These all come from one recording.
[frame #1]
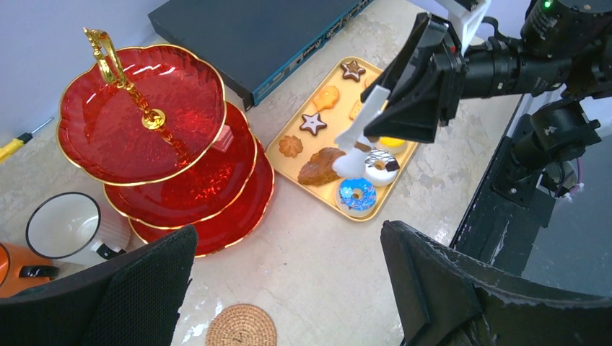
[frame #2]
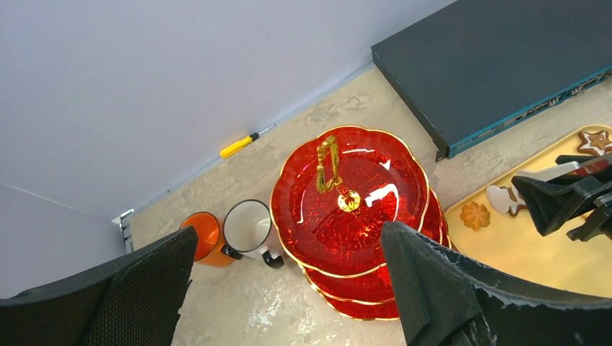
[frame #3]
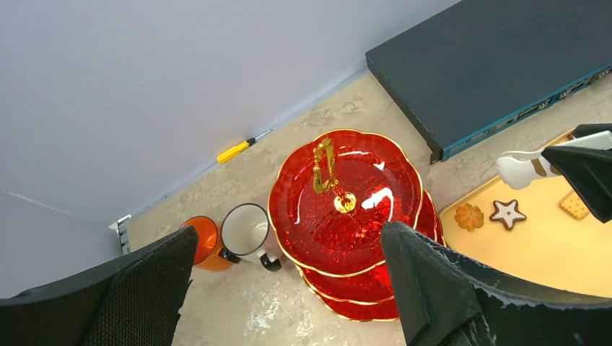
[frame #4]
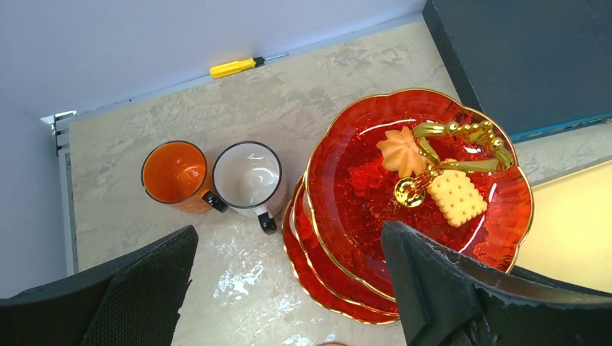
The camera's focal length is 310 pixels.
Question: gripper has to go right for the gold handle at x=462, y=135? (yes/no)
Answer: yes

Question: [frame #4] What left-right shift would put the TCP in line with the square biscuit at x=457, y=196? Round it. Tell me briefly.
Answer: 12 cm right, approximately.

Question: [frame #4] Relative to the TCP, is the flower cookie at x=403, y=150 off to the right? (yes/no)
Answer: yes

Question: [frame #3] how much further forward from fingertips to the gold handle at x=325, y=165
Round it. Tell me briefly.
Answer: 16 cm ahead.

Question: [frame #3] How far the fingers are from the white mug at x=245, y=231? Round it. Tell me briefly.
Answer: Around 42 cm, I'd say.

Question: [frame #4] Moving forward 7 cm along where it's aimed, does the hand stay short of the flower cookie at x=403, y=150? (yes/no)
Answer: yes

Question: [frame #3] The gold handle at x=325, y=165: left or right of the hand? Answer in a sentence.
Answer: That's right.

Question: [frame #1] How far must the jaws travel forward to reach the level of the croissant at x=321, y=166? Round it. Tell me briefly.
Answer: Close to 29 cm.

